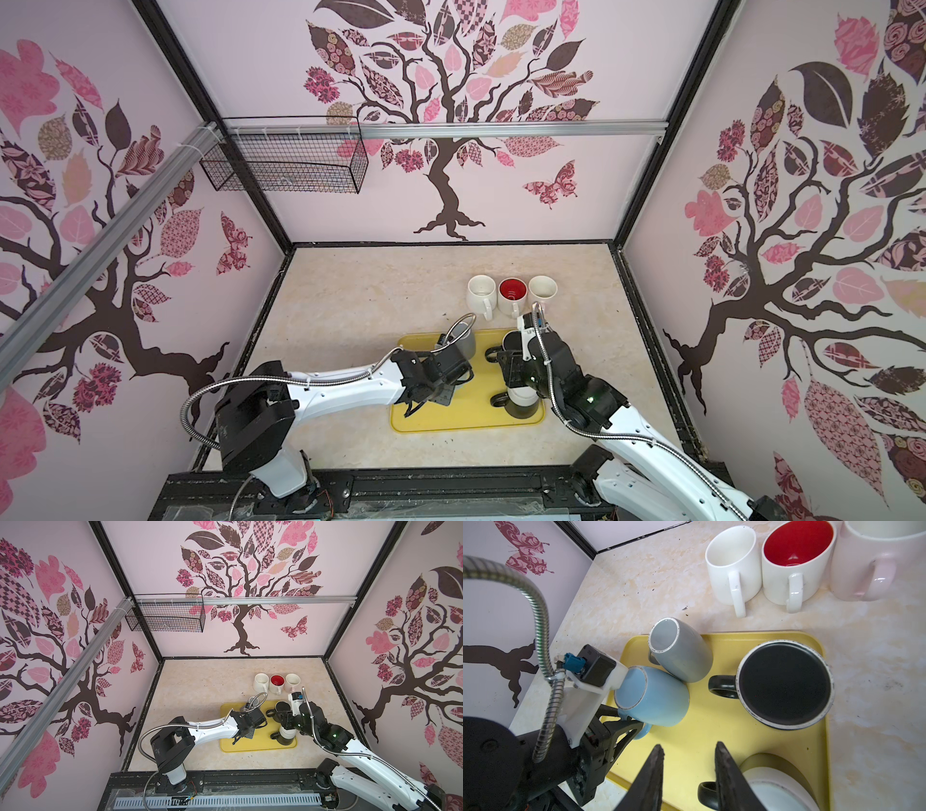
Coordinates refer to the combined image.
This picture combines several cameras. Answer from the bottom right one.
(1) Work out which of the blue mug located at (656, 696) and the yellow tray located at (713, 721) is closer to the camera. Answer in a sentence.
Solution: Of the blue mug located at (656, 696) and the yellow tray located at (713, 721), the shallower in depth is the blue mug.
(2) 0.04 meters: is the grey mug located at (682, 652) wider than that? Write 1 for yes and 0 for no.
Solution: 1
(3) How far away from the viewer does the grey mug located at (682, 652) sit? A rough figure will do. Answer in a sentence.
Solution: From the lens, the grey mug located at (682, 652) is about 0.23 meters away.
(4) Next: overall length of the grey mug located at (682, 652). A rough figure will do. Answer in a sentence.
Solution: The true length of the grey mug located at (682, 652), not its pixel size, is 0.12 meters.
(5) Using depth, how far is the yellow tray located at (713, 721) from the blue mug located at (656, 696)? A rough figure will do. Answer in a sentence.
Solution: The Euclidean distance from the yellow tray located at (713, 721) to the blue mug located at (656, 696) measures 0.10 meters.
